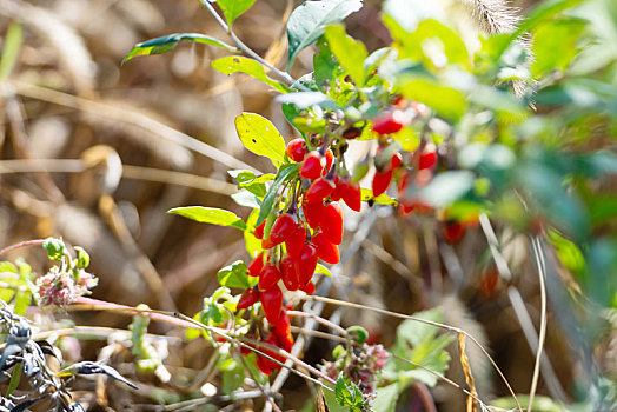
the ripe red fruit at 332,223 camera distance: 33 centimeters
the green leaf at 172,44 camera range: 33 centimeters
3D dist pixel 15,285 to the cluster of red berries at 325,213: 14 centimeters
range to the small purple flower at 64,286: 37 centimeters
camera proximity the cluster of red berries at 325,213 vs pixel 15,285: the cluster of red berries at 325,213
